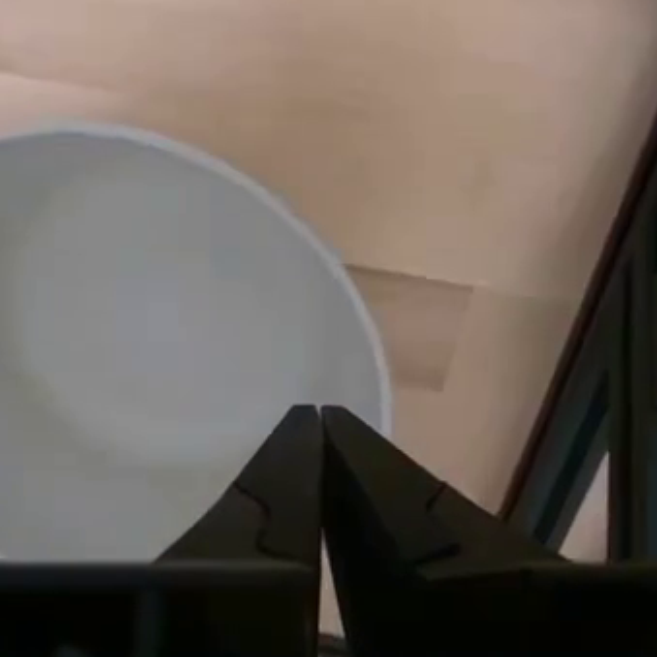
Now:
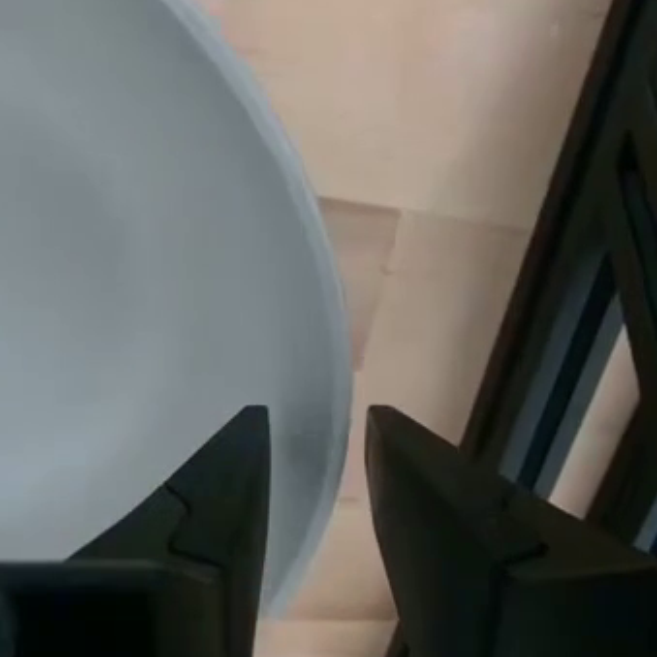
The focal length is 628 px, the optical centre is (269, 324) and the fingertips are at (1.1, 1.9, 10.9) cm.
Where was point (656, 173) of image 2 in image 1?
[636, 290]
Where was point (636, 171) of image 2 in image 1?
[635, 283]
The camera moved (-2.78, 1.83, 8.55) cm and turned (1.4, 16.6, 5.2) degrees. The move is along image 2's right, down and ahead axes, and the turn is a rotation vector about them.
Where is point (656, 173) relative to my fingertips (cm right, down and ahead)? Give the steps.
Match in image 1: (636, 290)
Lens distortion: small
Without the rotation = (636, 290) rotated by (-1.4, -16.6, -5.2) degrees = (419, 287)
Parallax in x = 419 − 656 = -237 px
Pixels from centre = 419 − 269 = 150 px
Depth = (focal length × move right − pixels from centre × move ahead) / parallax = (628 × (-2.78) − 150 × 8.55) / (-237) = (-1745.84 − 1282.5) / (-237) = -3028.34 / (-237) = 12.8 cm
Right of the camera = (x − centre x) × depth / focal length = (656 − 269) × 12.8 / 628 = 7.9 cm
Down from the camera = (y − centre y) × depth / focal length = (173 − 324) × 12.8 / 628 = -3.1 cm
Offset = (right, down, depth) − fingertips = (7.9, -3.1, 12.8) − (1.1, 1.9, 10.9) = (6.8, -5.0, 1.9) cm
Between the fingers? no
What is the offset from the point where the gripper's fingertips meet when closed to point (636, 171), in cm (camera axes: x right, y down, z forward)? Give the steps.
Match in image 1: (635, 283)
Lens distortion: small
Without the rotation = (635, 283) rotated by (-1.4, -16.6, -5.2) degrees = (417, 281)
Parallax in x = 417 − 636 = -219 px
Pixels from centre = 417 − 269 = 148 px
Depth = (focal length × move right − pixels from centre × move ahead) / parallax = (628 × (-2.78) − 148 × 8.55) / (-219) = (-1745.84 − 1265.4) / (-219) = -3011.24 / (-219) = 13.7 cm
Right of the camera = (x − centre x) × depth / focal length = (636 − 269) × 13.7 / 628 = 8.0 cm
Down from the camera = (y − centre y) × depth / focal length = (171 − 324) × 13.7 / 628 = -3.3 cm
Offset = (right, down, depth) − fingertips = (8.0, -3.3, 13.7) − (1.1, 1.9, 10.9) = (6.9, -5.2, 2.8) cm
Between the fingers? no
